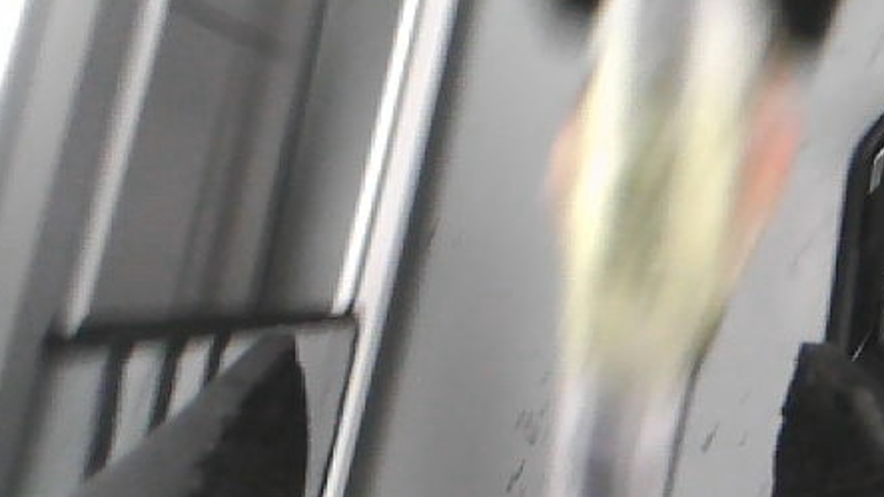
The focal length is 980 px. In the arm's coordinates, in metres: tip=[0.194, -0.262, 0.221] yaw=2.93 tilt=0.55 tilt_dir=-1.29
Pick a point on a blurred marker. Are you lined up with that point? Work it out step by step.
Blurred marker: pixel (653, 190)
Where the gripper would land: (542, 409)
Gap right in the image ≈ 0.016 m
Gap up in the image ≈ 0.024 m
Image right, in the arm's axes = (cos(yaw), sin(yaw)) = (cos(2.93), sin(2.93)) = (-0.978, 0.210)
Image up, in the arm's axes = (-sin(yaw), cos(yaw)) = (-0.210, -0.978)
Move = gap right × image right + gap up × image up = 0.016 × (-0.978, 0.210) + 0.024 × (-0.210, -0.978) = (-0.021, -0.020) m
New position = tip + move = (0.194, -0.262) + (-0.021, -0.020) = (0.173, -0.282) m
Distance to move = √((-0.021)² + (-0.020)²) = 0.029 m
Lined up (within 0.02 m)? 0.029 ≥ 0.02, so no
